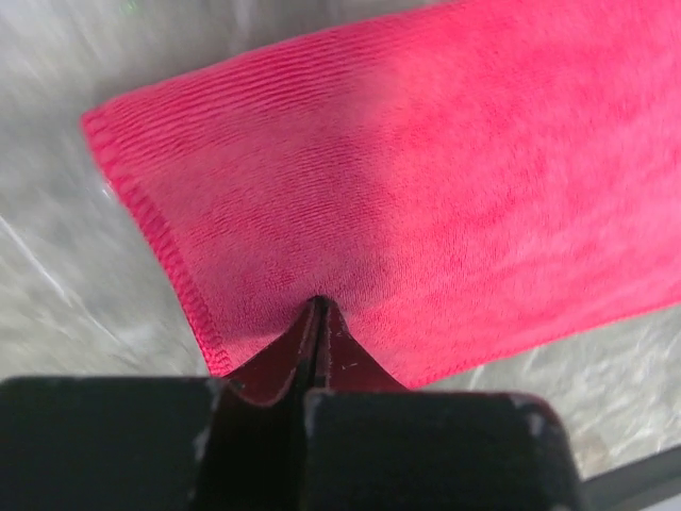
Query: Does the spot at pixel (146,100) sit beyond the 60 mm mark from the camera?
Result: Yes.
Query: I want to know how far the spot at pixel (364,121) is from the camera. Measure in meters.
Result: Around 0.116 m.
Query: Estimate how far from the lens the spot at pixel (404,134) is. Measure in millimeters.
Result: Around 121 mm.
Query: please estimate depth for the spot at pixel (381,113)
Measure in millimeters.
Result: Around 116 mm.
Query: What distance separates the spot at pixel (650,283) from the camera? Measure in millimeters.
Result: Around 192 mm.
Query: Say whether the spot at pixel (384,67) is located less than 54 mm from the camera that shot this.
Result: No.
